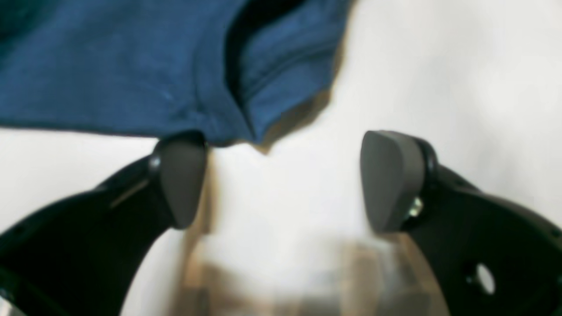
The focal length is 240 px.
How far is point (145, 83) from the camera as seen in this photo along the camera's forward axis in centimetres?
14.4

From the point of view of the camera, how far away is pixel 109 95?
0.141m

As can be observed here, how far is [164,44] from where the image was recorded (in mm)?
147

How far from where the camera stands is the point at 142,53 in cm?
14.7

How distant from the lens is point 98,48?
14.5 cm

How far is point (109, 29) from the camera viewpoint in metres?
0.147

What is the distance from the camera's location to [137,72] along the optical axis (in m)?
0.145

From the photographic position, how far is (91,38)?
0.145m
